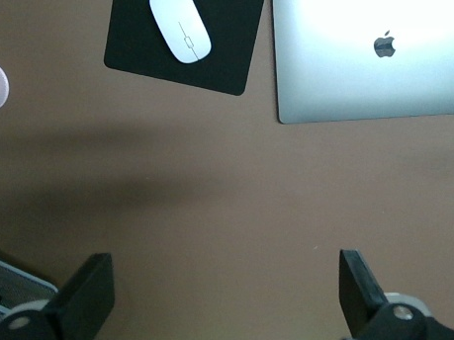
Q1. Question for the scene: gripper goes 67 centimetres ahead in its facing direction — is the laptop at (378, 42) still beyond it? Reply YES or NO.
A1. NO

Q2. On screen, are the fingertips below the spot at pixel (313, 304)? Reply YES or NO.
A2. NO.

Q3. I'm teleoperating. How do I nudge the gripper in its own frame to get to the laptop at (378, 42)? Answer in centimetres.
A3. Go 18.6 centimetres right, 13.1 centimetres up and 38.5 centimetres forward.

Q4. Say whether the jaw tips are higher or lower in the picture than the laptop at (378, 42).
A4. The jaw tips are lower in the picture.

